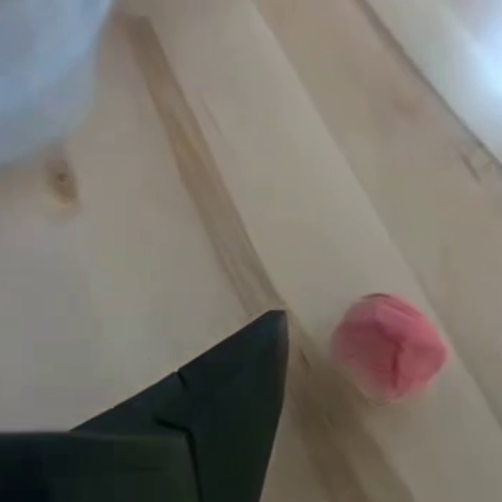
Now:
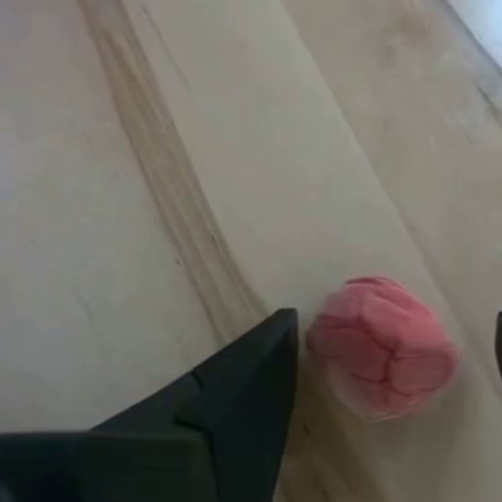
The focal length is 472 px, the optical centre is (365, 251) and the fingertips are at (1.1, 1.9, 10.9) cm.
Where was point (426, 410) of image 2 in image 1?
[424, 392]
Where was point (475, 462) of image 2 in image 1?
[463, 436]
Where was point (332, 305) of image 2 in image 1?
[351, 313]
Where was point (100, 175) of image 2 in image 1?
[169, 223]
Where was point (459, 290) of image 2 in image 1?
[447, 305]
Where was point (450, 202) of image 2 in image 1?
[440, 240]
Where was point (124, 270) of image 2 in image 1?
[189, 294]
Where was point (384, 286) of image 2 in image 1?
[391, 298]
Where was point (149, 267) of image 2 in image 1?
[207, 291]
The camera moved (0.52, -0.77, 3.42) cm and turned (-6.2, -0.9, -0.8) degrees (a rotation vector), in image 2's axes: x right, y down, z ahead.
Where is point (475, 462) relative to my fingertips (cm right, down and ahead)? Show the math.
Match in image 1: (463, 436)
Lens distortion: small
Without the rotation = (463, 436) rotated by (6.2, 0.9, 0.8) degrees = (465, 381)
Shift in y = 381 − 462 = -81 px
Pixels from centre = 381 − 251 = 130 px
Depth = (focal length × move down − pixels from centre × move ahead) ÷ shift = (472 × (-0.77) − 130 × 3.42) ÷ (-81) = (-363.44 − 444.6) ÷ (-81) = -808.04 ÷ (-81) = 10.0 cm
Right of the camera = (x − centre x) × depth ÷ focal length = (475 − 365) × 10.0 ÷ 472 = 2.3 cm
Down from the camera = (y − centre y) × depth ÷ focal length = (462 − 251) × 10.0 ÷ 472 = 4.5 cm
From the fingertips = (right, down, depth) − fingertips = (2.3, 4.5, 10.0) − (1.1, 1.9, 10.9) = (1.2, 2.6, -0.9) cm
Between the fingers? no
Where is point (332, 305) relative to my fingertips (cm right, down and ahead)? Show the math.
Match in image 1: (351, 313)
Lens distortion: small
Without the rotation = (351, 313) rotated by (6.2, 0.9, 0.8) degrees = (358, 261)
Shift in y = 261 − 305 = -44 px
Pixels from centre = 261 − 251 = 10 px
Depth = (focal length × move down − pixels from centre × move ahead) ÷ shift = (472 × (-0.77) − 10 × 3.42) ÷ (-44) = (-363.44 − 34.2) ÷ (-44) = -397.64 ÷ (-44) = 9.0 cm
Right of the camera = (x − centre x) × depth ÷ focal length = (332 − 365) × 9.0 ÷ 472 = -0.6 cm
Down from the camera = (y − centre y) × depth ÷ focal length = (305 − 251) × 9.0 ÷ 472 = 1.0 cm
From the fingertips = (right, down, depth) − fingertips = (-0.6, 1.0, 9.0) − (1.1, 1.9, 10.9) = (-1.7, -0.9, -1.9) cm
Between the fingers? maybe
